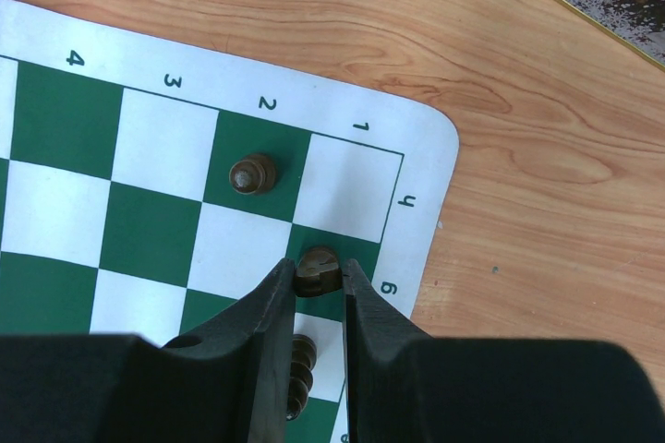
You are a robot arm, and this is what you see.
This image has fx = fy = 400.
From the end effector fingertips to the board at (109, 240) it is 0.087 m.
